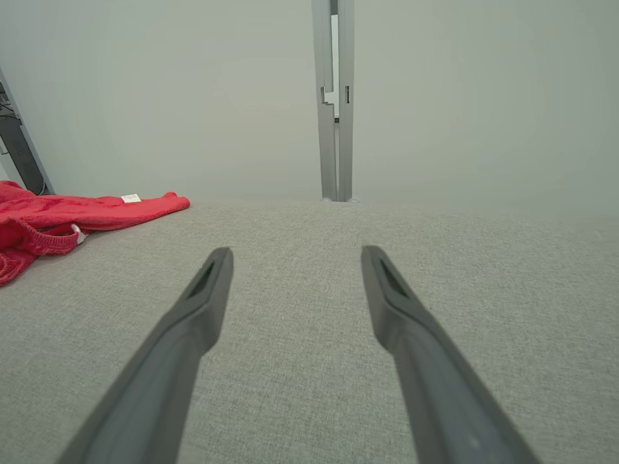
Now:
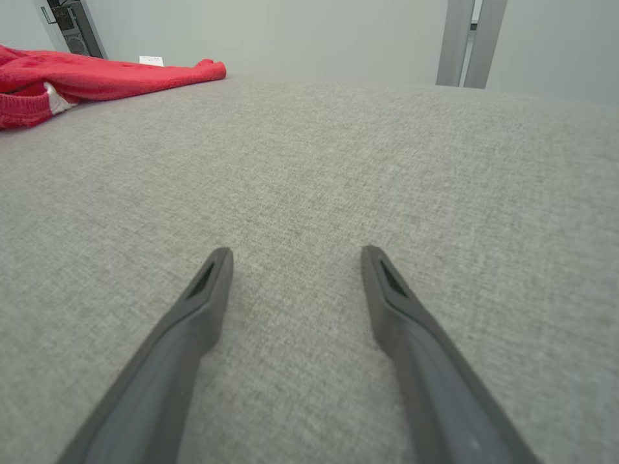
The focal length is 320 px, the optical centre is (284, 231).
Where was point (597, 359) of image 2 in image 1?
[359, 310]
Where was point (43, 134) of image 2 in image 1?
[83, 259]
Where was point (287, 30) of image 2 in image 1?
[213, 156]
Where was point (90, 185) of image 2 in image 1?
[148, 285]
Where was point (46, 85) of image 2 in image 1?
[73, 225]
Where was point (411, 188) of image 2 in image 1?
[304, 266]
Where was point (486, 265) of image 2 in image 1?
[330, 290]
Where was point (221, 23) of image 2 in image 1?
[159, 151]
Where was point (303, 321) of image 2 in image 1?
[273, 318]
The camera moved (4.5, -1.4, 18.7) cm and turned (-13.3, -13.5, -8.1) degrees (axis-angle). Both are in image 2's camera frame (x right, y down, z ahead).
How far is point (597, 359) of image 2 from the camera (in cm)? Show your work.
In image 1: (359, 310)
Lens distortion: too large to triangulate
Estimated depth ≈ 7.5 cm
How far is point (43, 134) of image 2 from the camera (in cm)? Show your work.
In image 1: (83, 259)
Lens distortion: too large to triangulate
Estimated depth ≈ 25.0 cm
